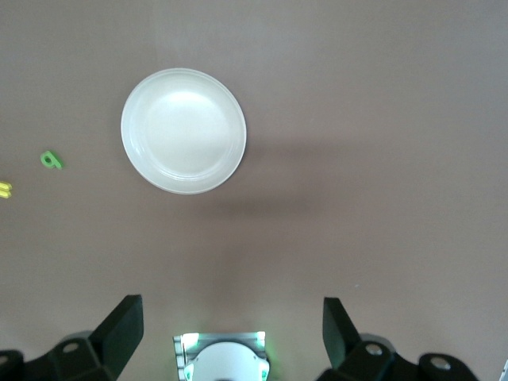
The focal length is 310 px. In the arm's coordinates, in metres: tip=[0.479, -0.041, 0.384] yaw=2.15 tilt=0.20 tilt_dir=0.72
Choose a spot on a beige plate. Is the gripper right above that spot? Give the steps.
Beige plate: at (183, 131)
Spot straight below the gripper: (240, 161)
Error right in the image ≈ -0.093 m
Error up in the image ≈ 0.046 m
Image right, in the arm's axes = (cos(yaw), sin(yaw)) = (cos(2.15), sin(2.15)) = (-0.547, 0.837)
Image up, in the arm's axes = (-sin(yaw), cos(yaw)) = (-0.837, -0.547)
Move = error right × image right + error up × image up = -0.093 × (-0.547, 0.837) + 0.046 × (-0.837, -0.547) = (0.012, -0.103) m
New position = tip + move = (0.479, -0.041) + (0.012, -0.103) = (0.491, -0.144) m
Length of the move = √(0.012² + (-0.103)²) = 0.104 m
Lined up (within 0.02 m)? 0.104 ≥ 0.02, so no
